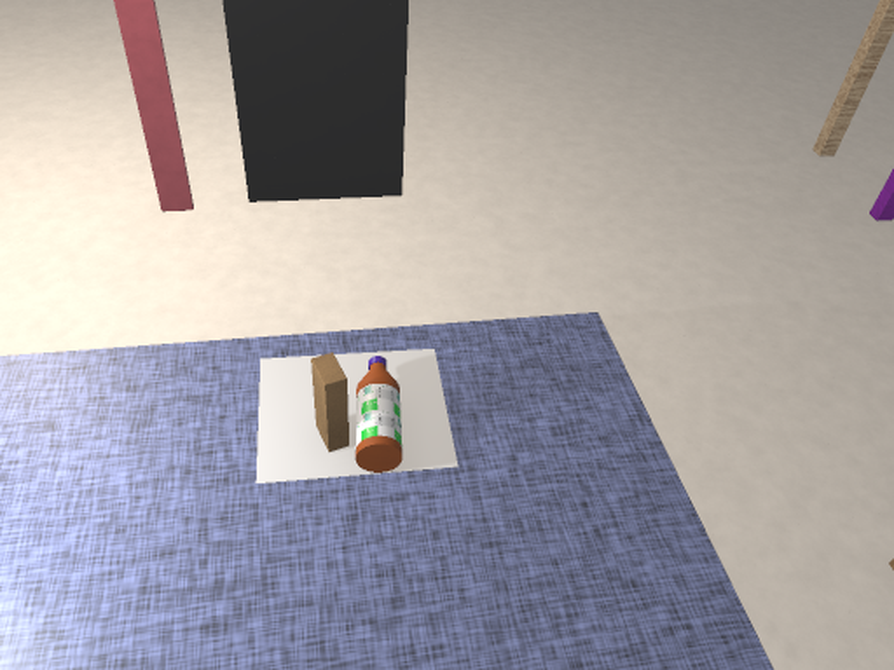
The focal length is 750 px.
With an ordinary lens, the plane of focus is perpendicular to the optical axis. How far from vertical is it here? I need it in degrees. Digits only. 43
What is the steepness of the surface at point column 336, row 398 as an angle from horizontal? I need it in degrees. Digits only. 90
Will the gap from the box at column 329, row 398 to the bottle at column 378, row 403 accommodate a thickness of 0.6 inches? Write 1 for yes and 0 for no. 0
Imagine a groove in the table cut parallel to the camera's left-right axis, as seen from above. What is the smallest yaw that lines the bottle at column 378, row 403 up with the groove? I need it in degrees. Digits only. 86
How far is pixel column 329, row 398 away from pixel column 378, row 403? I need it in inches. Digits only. 3.7
